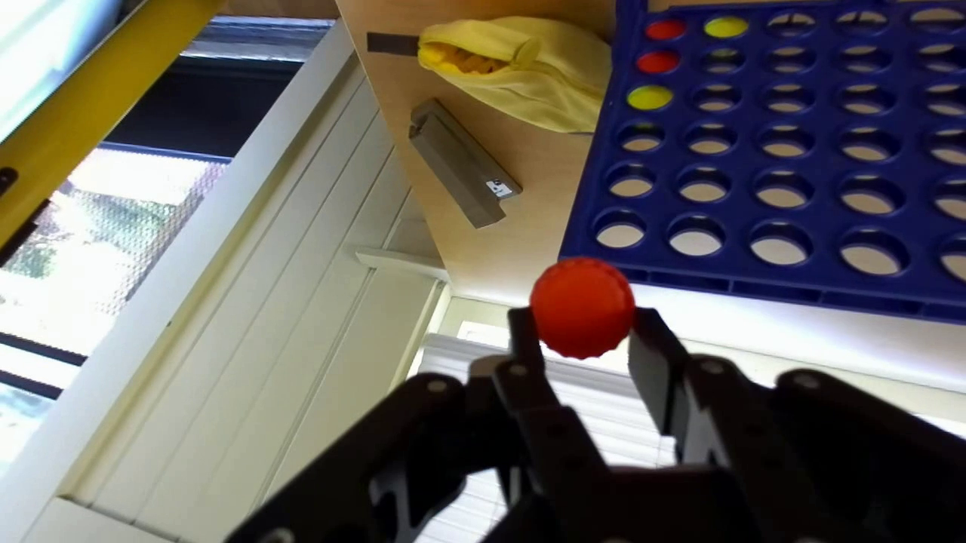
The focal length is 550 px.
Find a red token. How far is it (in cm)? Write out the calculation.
Location: (582, 299)
Opposite edges: (569, 258), (597, 356)
Size in pixels = √((597 − 569)² + (356 − 258)²) = 102 px
Physical size ≈ 3.0 cm
Distance from the camera = focal length × physical size ÷ size in pixels = 550 × 3.0 ÷ 102 = 16.2 cm
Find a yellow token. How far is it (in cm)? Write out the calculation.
Location: (649, 96)
Opposite edges: (627, 97), (672, 97)
Size in pixels = 672 − 627 = 45 px
Physical size ≈ 2.5 cm
Distance from the camera = focal length × physical size ÷ size in pixels = 550 × 2.5 ÷ 45 = 30.6 cm
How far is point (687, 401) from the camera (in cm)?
12.2
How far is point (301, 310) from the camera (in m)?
0.922
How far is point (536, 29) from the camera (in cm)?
40.9
